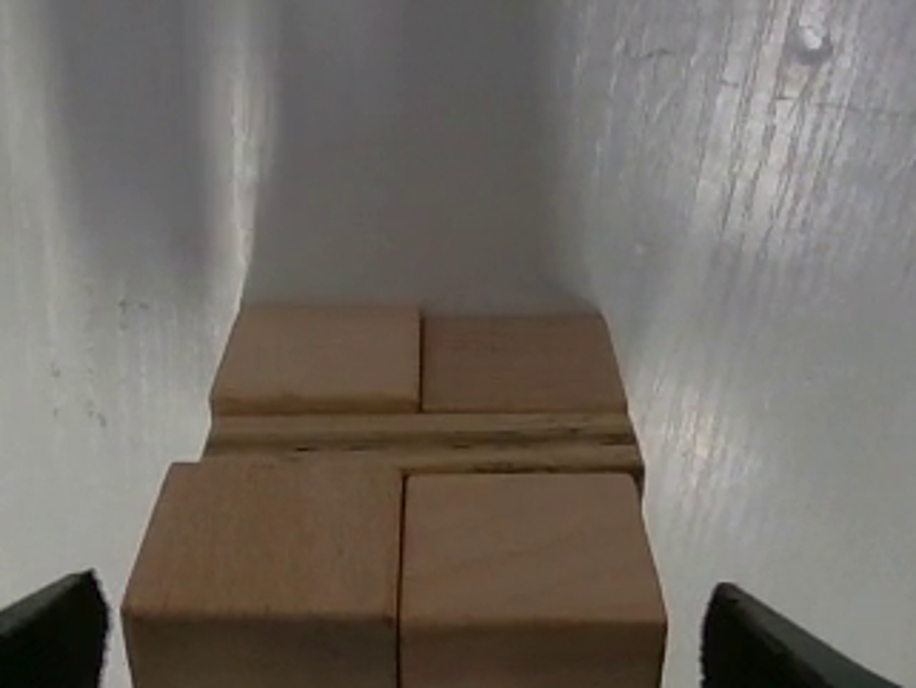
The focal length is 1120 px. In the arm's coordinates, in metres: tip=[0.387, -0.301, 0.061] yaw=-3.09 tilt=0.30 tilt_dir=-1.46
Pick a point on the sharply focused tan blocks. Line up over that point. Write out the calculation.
Sharply focused tan blocks: at (389, 629)
Going straight down, the gripper lands at: (396, 596)
Offset right in the image ~ 0.001 m
Offset up in the image ~ 0.014 m, after correcting for the viewing angle (in raw pixels, the point is below the landing spot)
Image right, in the arm's axes = (cos(yaw), sin(yaw)) = (cos(-3.09), sin(-3.09)) = (-0.999, -0.052)
Image up, in the arm's axes = (-sin(yaw), cos(yaw)) = (0.052, -0.999)
Move = offset right * image right + offset up * image up = 0.001 * (-0.999, -0.052) + 0.014 * (0.052, -0.999) = (0.000, -0.014) m
Target = tip + move = (0.387, -0.301) + (0.000, -0.014) = (0.387, -0.315) m
Distance to move = sqrt(0.000**2 + (-0.014)**2) = 0.014 m
Already lined up (within 0.02 m)? 0.014 < 0.02, so yes
